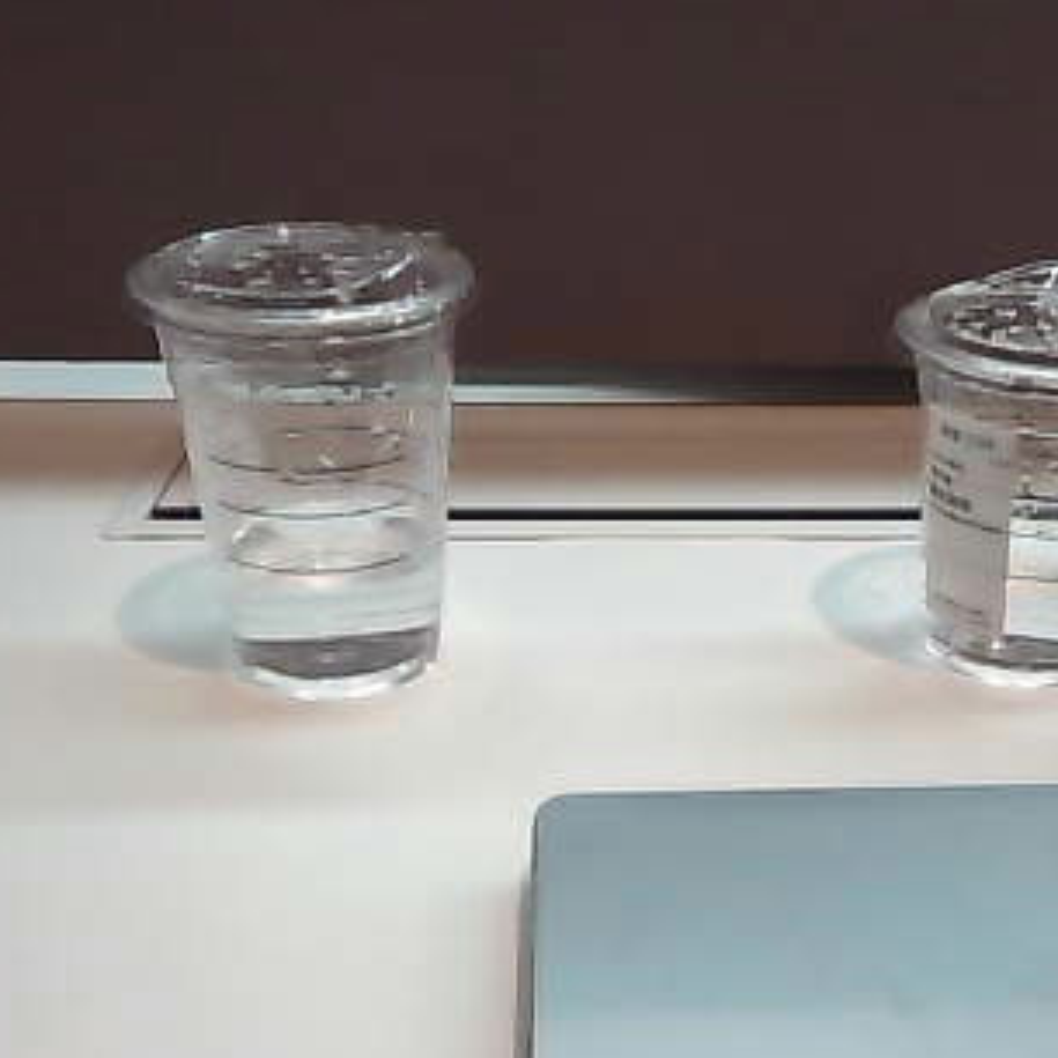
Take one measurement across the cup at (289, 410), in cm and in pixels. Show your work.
True size: about 14.0 cm
Edges: (270, 688), (303, 224)
Apparent size = sqrt((303 - 270)^2 + (688 - 224)^2) = 465 px
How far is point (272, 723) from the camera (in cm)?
47.2
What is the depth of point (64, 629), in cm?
52.4
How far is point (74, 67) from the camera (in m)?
0.647
